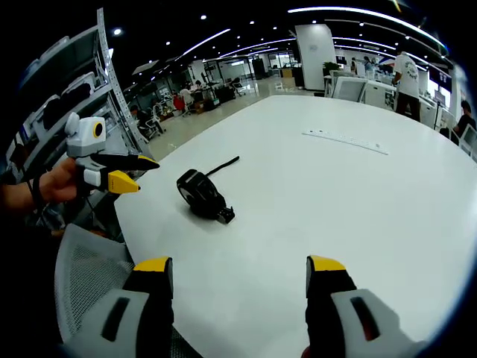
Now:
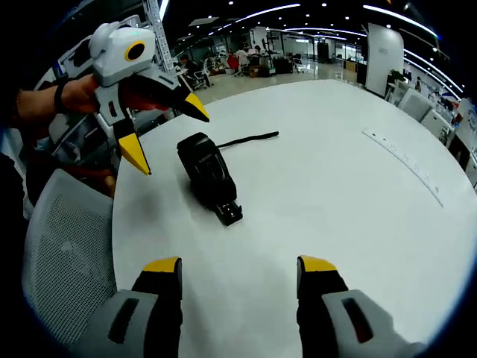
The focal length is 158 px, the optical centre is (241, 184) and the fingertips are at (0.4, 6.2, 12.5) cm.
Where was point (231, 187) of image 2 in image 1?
[221, 199]
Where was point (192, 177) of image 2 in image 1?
[191, 203]
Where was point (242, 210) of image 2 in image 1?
[233, 210]
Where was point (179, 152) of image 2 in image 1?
[179, 186]
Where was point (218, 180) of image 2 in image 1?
[212, 196]
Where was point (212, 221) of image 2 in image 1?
[216, 226]
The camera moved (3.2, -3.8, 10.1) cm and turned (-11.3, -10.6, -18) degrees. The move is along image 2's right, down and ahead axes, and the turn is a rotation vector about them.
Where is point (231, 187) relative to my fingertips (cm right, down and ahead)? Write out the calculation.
In image 1: (221, 199)
Lens distortion: small
Without the rotation = (221, 199) rotated by (11.3, 10.6, 18) degrees = (251, 166)
Disparity in y = 166 − 187 = -21 px
Pixels from centre = 166 − 184 = -18 px
Depth = (focal length × move down − pixels from centre × move ahead) ÷ disparity = (158 × (-3.8) − (-18) × 10.1) ÷ (-21) = (-600.4 − (-181.8)) ÷ (-21) = -418.6 ÷ (-21) = 19.9 cm
Right of the camera = (x − centre x) × depth ÷ focal length = (231 − 241) × 19.9 ÷ 158 = -1.3 cm
Down from the camera = (y − centre y) × depth ÷ focal length = (187 − 184) × 19.9 ÷ 158 = 0.4 cm
Offset = (right, down, depth) − fingertips = (-1.3, 0.4, 19.9) − (0.4, 6.2, 12.5) = (-1.7, -5.8, 7.4) cm
Between the fingers? no
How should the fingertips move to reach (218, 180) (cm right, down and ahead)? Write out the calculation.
In image 1: (212, 196)
Lens distortion: small
Without the rotation = (212, 196) rotated by (11.3, 10.6, 18) degrees = (244, 160)
Disparity in x = 244 − 218 = 26 px
Pixels from centre = 244 − 241 = 3 px
Depth = (focal length × move right − pixels from centre × move ahead) ÷ disparity = (158 × 3.2 − 3 × 10.1) ÷ 26 = (505.6 − 30.3) ÷ 26 = 475.3 ÷ 26 = 18.3 cm
Right of the camera = (x − centre x) × depth ÷ focal length = (218 − 241) × 18.3 ÷ 158 = -2.7 cm
Down from the camera = (y − centre y) × depth ÷ focal length = (180 − 184) × 18.3 ÷ 158 = -0.5 cm
Offset = (right, down, depth) − fingertips = (-2.7, -0.5, 18.3) − (0.4, 6.2, 12.5) = (-3.1, -6.7, 5.8) cm
Between the fingers? no
